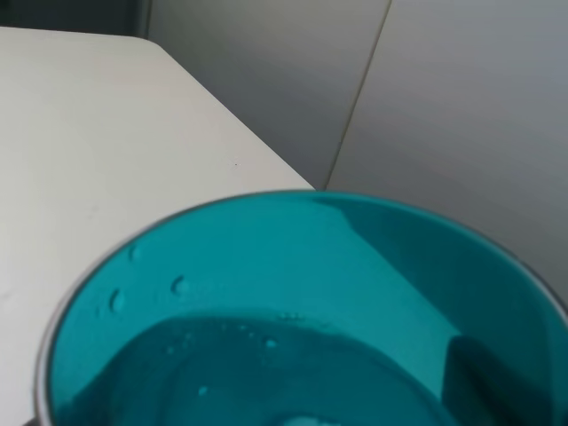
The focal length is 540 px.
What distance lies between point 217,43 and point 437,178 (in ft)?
1.025

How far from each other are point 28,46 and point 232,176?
0.235 meters

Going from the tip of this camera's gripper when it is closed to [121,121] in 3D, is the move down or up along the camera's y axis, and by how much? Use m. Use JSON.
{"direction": "up", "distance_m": 0.102}

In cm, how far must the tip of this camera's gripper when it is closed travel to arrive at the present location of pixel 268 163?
31.8

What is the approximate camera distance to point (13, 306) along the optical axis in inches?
10.01

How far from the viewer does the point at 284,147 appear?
0.606 metres

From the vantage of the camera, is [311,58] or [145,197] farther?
[311,58]

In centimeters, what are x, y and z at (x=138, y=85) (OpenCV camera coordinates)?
(-12.9, -11.3, 47.6)

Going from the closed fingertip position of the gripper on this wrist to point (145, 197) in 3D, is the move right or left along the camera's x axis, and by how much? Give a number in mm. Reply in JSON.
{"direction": "left", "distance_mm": 93}

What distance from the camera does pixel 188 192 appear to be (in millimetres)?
369

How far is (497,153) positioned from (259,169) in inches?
7.47

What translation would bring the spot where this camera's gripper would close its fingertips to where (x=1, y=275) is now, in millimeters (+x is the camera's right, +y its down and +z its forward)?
(-141, 0, 146)

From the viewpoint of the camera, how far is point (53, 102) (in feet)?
1.359

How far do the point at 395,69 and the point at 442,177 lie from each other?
4.08 inches

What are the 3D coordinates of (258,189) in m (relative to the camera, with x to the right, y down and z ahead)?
(-0.020, -0.018, 0.394)

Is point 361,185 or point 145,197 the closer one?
point 145,197

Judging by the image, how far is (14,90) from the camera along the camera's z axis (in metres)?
0.413

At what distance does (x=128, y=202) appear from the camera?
0.342 meters

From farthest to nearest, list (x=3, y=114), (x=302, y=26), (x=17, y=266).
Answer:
(x=302, y=26) > (x=3, y=114) > (x=17, y=266)

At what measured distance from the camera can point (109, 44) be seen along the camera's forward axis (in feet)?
1.734

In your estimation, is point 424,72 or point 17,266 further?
point 424,72

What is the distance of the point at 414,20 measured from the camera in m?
0.450

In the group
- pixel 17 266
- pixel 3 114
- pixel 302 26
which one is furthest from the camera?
pixel 302 26

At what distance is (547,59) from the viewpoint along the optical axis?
0.388 m

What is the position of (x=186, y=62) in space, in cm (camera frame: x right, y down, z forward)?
(-12.6, -19.2, 68.8)

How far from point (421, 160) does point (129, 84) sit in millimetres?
265
